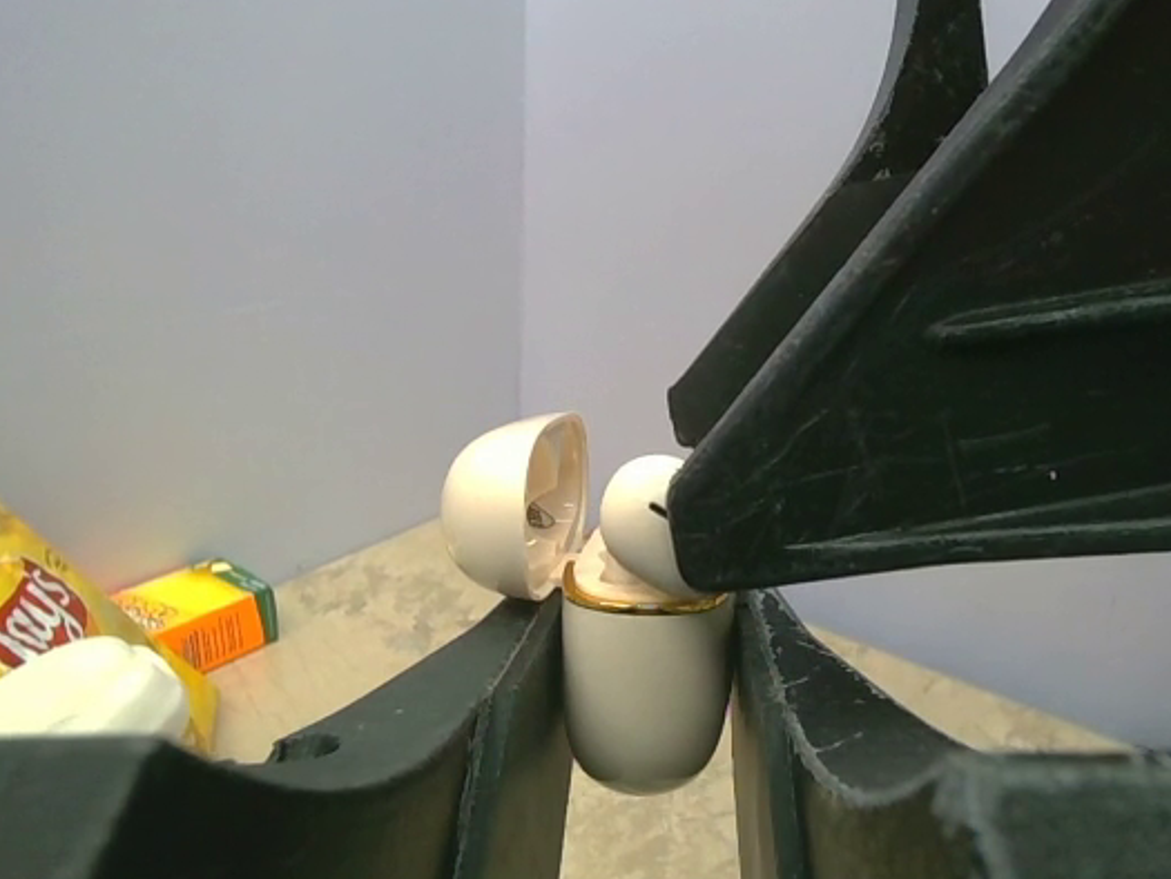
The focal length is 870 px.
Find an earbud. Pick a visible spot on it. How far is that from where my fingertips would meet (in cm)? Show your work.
Where the fingertips would meet: at (655, 590), depth ≈ 14.8 cm
Earbud: at (632, 507), depth ≈ 10.3 cm
Forward = object depth - fingertip depth = 10.3 - 14.8 = -4.5 cm
Right of the fingertips ≈ 0.0 cm
Down from the fingertips ≈ -1.7 cm
Distance = √(forward² + right² + down²) = √((-4.5)² + 0.0² + (-1.7)²) = 4.8 cm
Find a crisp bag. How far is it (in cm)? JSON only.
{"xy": [36, 605], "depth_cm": 45.2}
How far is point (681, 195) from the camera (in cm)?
77.5
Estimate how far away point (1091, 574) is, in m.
0.671
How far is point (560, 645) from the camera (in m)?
0.113
